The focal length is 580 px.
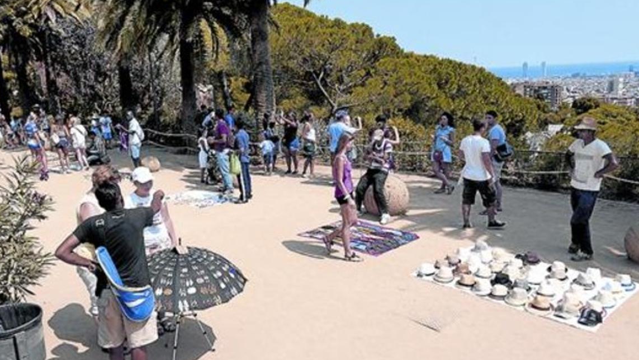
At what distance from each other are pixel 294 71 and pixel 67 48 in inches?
392

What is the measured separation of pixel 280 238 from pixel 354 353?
12.2 feet

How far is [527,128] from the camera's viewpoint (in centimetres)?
2527

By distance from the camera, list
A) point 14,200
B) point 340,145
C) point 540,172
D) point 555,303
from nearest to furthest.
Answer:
point 14,200, point 555,303, point 340,145, point 540,172

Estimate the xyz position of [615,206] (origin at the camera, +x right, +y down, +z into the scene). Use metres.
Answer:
(5.32, 0.48, 10.37)

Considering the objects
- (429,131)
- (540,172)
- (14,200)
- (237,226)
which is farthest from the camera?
(429,131)

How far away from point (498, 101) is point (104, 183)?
91.4 feet

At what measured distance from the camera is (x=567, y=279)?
6.66 meters

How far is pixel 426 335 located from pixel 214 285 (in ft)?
7.02

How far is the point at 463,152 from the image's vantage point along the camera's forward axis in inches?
339

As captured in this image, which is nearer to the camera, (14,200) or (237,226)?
(14,200)

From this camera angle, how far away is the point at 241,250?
324 inches

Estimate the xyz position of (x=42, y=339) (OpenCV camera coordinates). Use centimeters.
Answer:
(-207, 119, 433)

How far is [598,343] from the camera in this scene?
5268mm

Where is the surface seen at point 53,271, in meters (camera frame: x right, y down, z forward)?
(-3.41, 1.17, 7.47)

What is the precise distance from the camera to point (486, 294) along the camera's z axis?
6.35 m

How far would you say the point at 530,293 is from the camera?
629 cm

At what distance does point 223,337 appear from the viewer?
18.2ft

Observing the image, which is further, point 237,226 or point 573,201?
point 237,226

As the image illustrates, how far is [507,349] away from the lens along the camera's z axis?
205 inches

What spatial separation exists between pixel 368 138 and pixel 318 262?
817 centimetres

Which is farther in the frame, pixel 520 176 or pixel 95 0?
pixel 95 0

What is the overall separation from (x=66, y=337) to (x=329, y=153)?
422 inches
